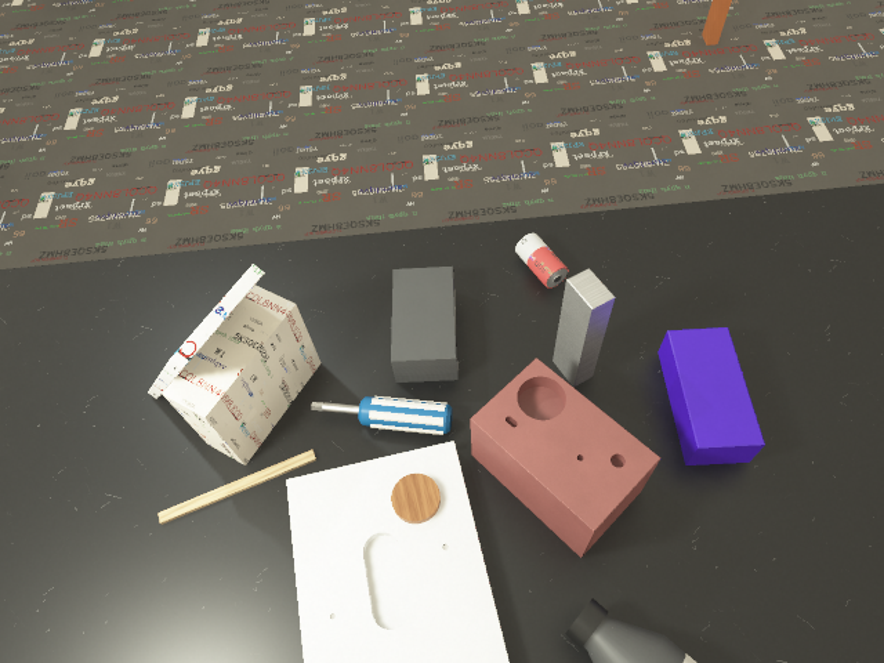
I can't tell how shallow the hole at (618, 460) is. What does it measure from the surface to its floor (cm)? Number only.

0.8

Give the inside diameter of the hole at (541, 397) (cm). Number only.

3.6

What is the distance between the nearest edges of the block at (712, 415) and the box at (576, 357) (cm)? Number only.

6.0

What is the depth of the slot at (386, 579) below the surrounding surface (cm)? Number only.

0.9

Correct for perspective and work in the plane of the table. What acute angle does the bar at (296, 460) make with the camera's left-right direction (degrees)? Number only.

23

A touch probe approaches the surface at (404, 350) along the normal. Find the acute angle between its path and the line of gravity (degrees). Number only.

0

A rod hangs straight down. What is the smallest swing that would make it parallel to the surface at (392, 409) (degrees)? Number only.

83

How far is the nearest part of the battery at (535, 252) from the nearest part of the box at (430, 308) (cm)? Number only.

7.0

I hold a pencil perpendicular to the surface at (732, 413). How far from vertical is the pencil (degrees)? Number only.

0

